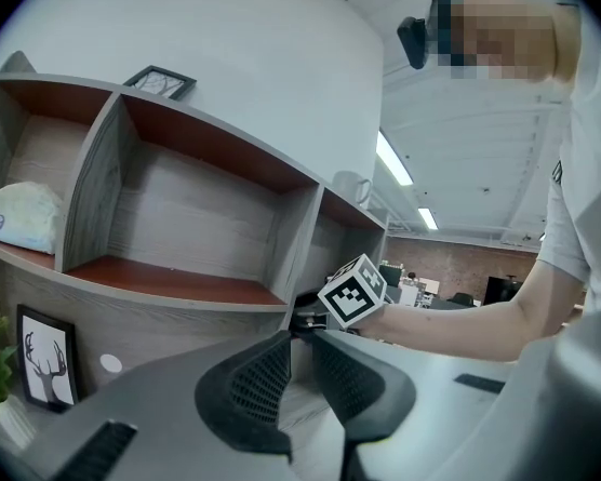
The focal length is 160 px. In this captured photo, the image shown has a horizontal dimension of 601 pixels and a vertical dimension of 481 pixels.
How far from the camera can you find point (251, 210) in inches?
13.05

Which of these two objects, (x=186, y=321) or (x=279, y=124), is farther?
(x=279, y=124)

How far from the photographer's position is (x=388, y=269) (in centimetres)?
238.6

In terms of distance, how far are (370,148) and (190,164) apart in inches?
23.84

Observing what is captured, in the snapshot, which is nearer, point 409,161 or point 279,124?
point 279,124

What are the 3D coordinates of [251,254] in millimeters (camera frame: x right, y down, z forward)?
(-105, 30, 338)

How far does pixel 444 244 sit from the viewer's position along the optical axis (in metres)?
3.563

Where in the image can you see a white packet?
(24, 215)

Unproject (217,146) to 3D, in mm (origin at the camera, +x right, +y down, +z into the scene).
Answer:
(-121, -139, 208)

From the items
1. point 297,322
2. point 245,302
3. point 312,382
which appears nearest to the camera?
point 245,302

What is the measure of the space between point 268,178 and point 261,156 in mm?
75

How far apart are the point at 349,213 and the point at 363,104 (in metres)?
0.536

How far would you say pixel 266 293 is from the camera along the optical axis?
0.909 feet

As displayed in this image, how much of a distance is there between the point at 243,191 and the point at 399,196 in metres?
3.605

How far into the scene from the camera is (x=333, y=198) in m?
0.307

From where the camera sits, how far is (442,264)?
3511 millimetres

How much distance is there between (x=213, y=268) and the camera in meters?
0.293

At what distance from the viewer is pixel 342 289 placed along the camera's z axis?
20.7 cm
